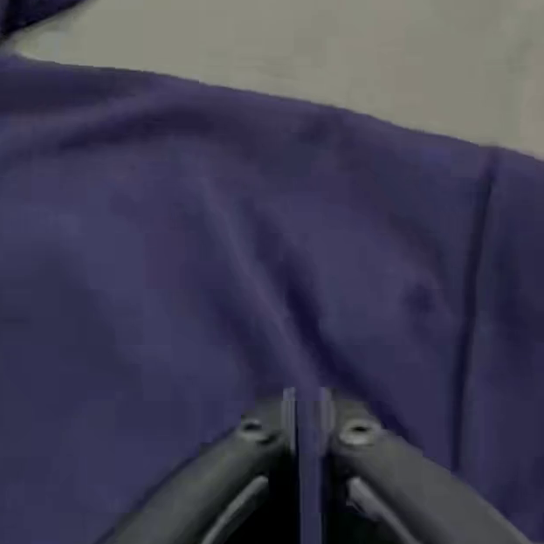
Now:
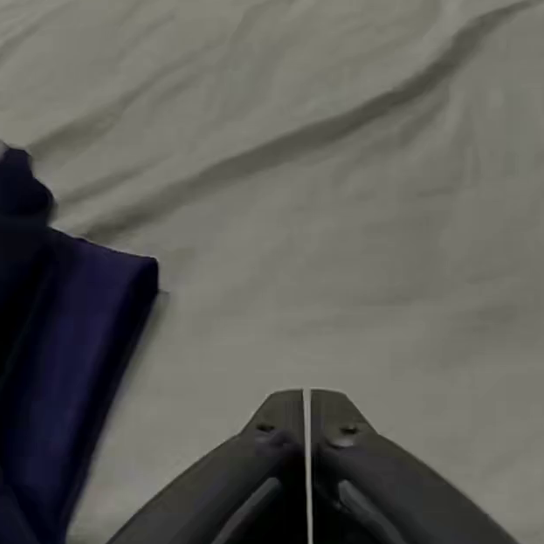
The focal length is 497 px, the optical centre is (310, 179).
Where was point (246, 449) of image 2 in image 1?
on the gripper
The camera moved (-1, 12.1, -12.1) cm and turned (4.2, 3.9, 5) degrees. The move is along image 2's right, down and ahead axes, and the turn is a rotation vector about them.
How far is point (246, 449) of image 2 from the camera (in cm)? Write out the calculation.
In image 1: it moves with the camera, so can't triangulate
Depth by eye ≈ 8.1 cm
